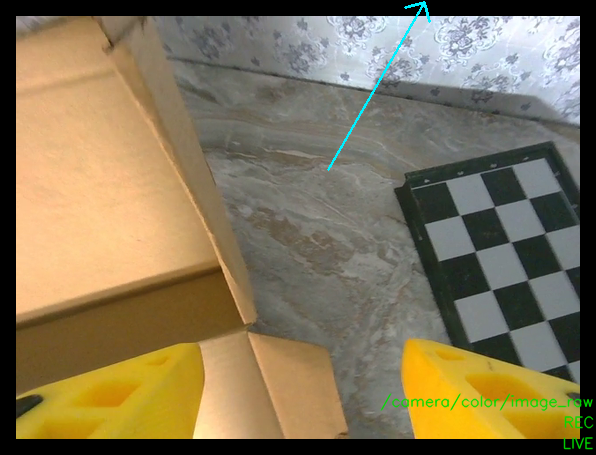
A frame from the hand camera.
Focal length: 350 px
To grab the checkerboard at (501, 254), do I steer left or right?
Right, as far as I can tell.
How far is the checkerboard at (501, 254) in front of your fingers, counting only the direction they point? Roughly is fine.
Something like 9 inches.
